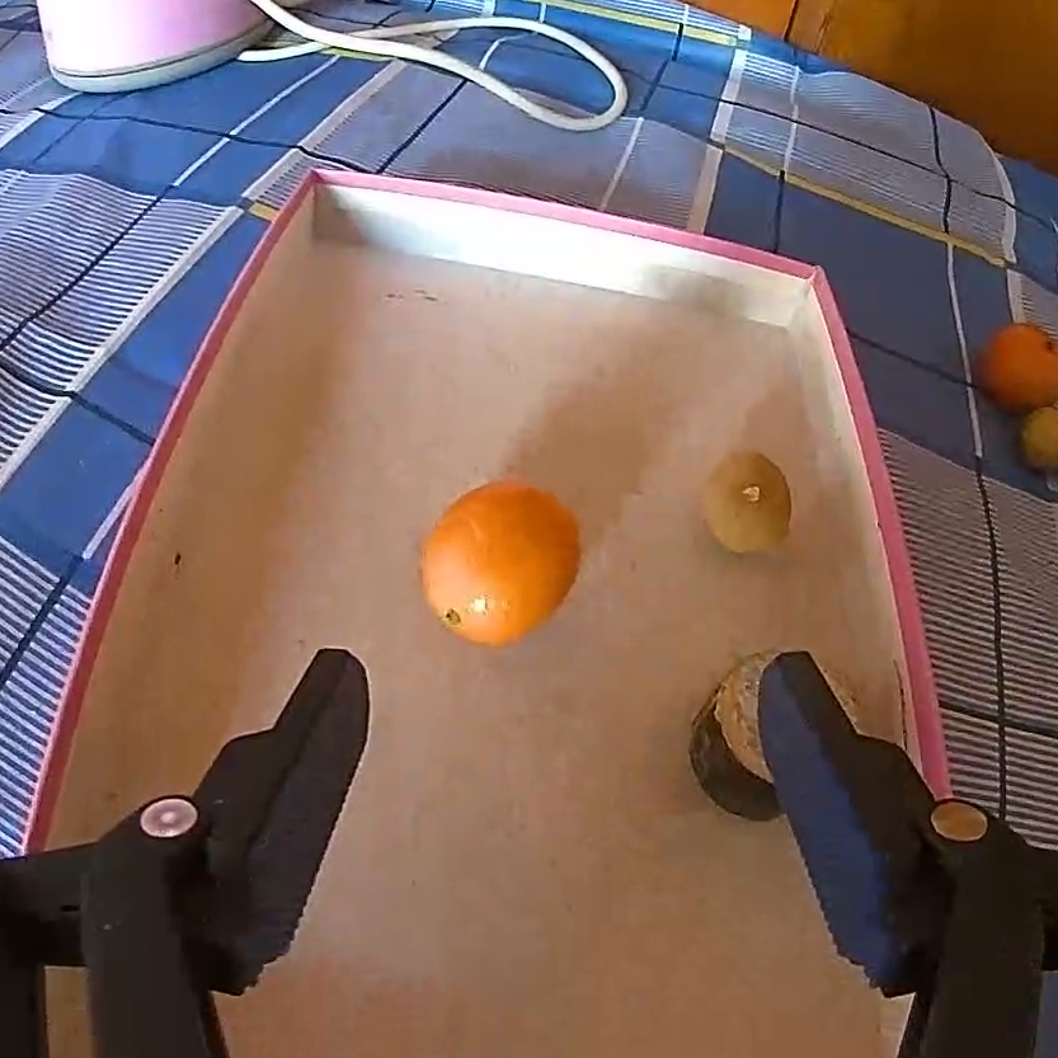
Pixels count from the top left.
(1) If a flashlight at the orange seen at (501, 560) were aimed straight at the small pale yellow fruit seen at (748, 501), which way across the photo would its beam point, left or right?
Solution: Right
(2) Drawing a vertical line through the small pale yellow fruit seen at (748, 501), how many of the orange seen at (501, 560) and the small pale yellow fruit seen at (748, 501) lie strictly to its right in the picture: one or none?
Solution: None
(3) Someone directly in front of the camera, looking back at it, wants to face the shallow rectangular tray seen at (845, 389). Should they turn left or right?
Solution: Left
